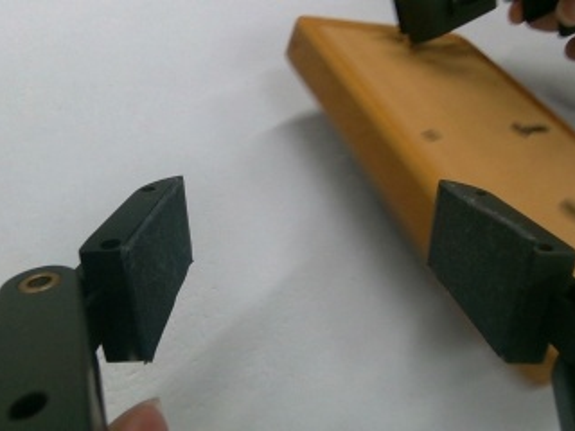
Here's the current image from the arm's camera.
<question>Is it more than 130 millimetres from the camera to the spot at pixel 477,38? Write 1 for yes and 0 for no.</question>
<answer>1</answer>
<question>Taking depth into account, what's the distance between the spot at pixel 187,121 and the spot at pixel 477,38?</question>
<answer>227 millimetres</answer>
<question>between the spot at pixel 187,121 and the spot at pixel 272,20 which is further from camera</question>
<answer>the spot at pixel 272,20</answer>
